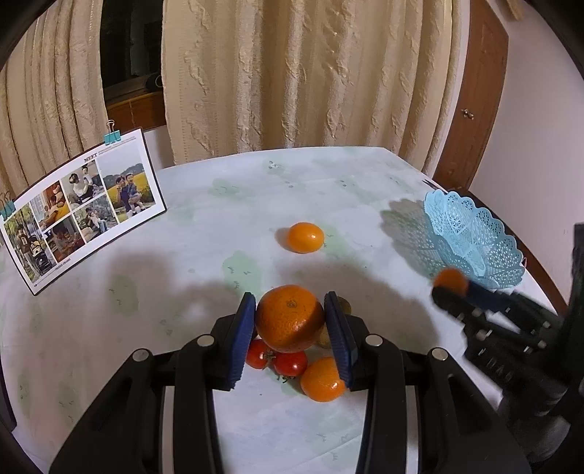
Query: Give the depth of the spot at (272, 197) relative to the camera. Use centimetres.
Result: approx. 35.9 centimetres
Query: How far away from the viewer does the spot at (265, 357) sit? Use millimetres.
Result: approx. 165 millimetres
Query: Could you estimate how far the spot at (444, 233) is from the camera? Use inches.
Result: approx. 12.8 inches
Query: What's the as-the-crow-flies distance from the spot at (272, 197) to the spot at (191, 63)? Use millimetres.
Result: approx. 459 millimetres
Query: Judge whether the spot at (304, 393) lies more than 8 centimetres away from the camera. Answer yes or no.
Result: yes
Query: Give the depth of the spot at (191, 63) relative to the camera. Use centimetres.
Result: approx. 41.1 centimetres
